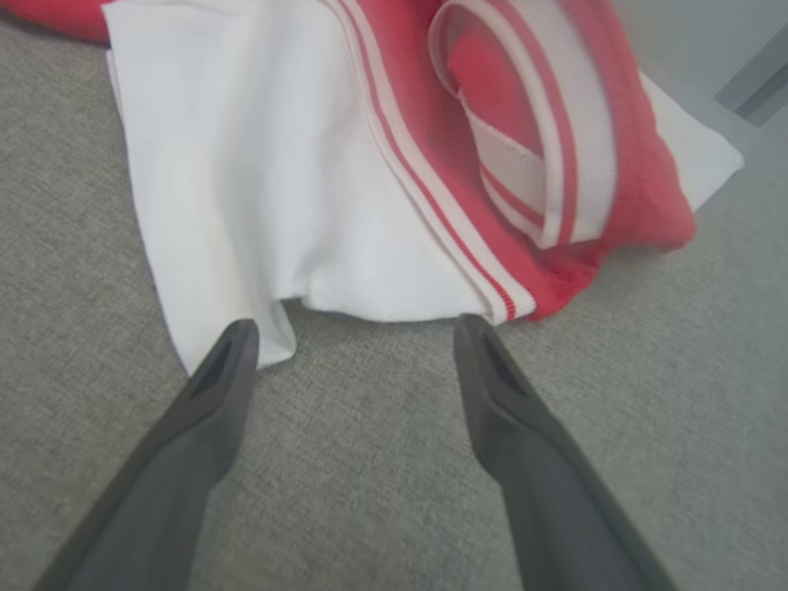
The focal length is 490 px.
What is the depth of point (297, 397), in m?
0.12
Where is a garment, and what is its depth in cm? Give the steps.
Pixel: (400, 155)
Edge pixels: (128, 153), (634, 66)
Apparent span = √((634 - 128)² + (153 - 66)²) = 513 px
True span ≈ 13.3 cm
Distance = focal length × true span / apparent span = 490 × 13.3 / 513 = 12.7 cm
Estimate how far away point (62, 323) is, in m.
0.11
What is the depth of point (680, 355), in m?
0.16
